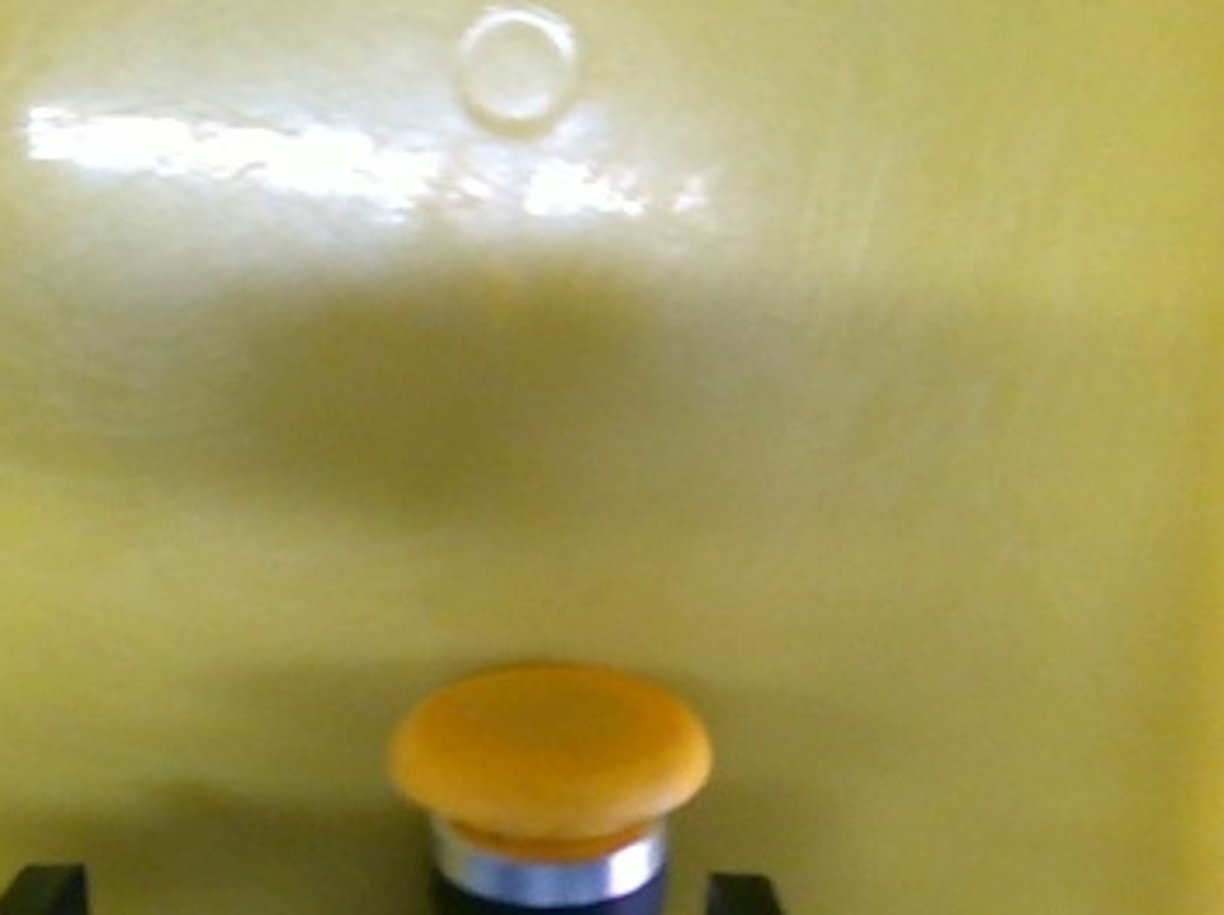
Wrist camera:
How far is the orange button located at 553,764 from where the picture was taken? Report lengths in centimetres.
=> The camera is separated from the orange button located at 553,764 by 15.8 cm.
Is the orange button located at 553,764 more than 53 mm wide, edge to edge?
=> No
